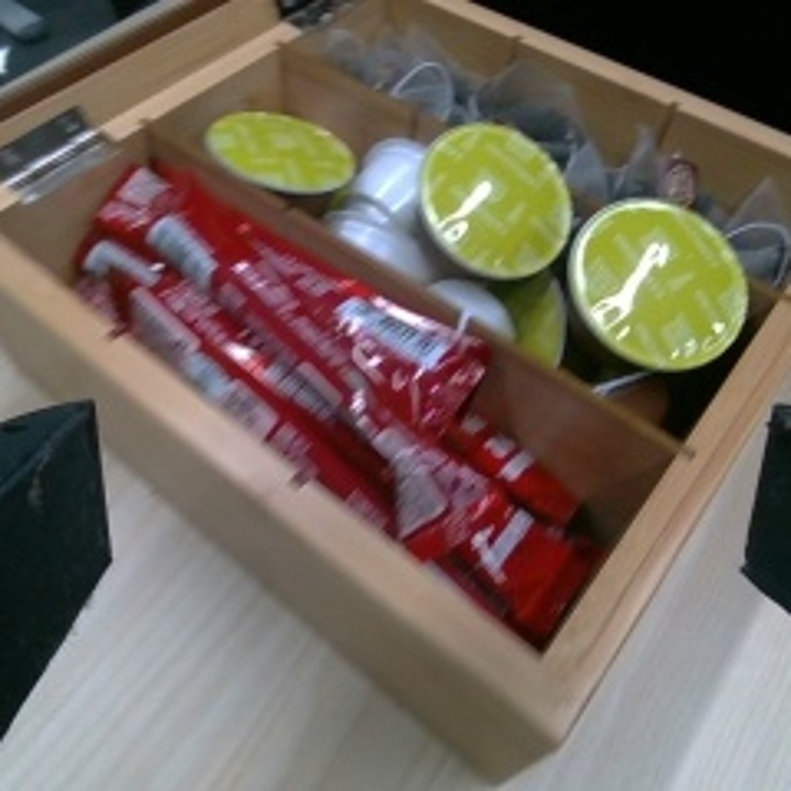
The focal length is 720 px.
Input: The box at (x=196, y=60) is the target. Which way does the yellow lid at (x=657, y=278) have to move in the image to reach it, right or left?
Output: left
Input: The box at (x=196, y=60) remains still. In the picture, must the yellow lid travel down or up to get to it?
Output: up
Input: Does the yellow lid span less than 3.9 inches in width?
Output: yes
